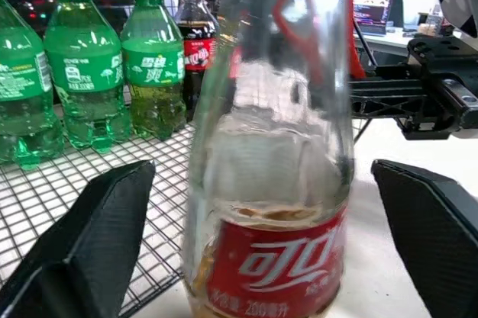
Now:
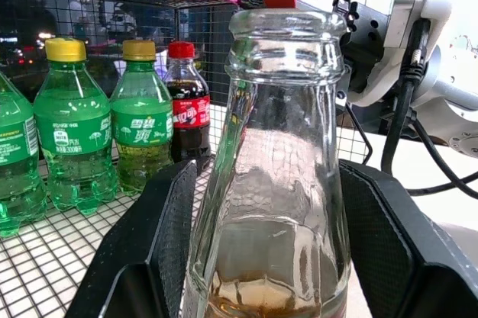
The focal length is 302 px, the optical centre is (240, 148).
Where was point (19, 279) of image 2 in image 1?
[42, 206]
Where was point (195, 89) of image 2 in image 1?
[206, 30]
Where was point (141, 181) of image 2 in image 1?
[153, 123]
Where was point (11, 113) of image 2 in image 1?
[22, 46]
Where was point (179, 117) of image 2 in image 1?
[191, 58]
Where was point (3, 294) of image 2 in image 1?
[29, 217]
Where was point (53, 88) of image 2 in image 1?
[62, 24]
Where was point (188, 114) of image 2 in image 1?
[199, 56]
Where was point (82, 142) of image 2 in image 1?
[94, 80]
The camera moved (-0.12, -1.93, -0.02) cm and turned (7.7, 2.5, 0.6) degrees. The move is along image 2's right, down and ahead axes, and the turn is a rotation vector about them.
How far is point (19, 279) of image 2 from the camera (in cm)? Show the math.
In image 1: (42, 206)
Lens distortion: too large to triangulate
Depth ≈ 21.1 cm
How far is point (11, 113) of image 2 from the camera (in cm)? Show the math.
In image 1: (22, 46)
Lens distortion: too large to triangulate
Depth ≈ 23.5 cm
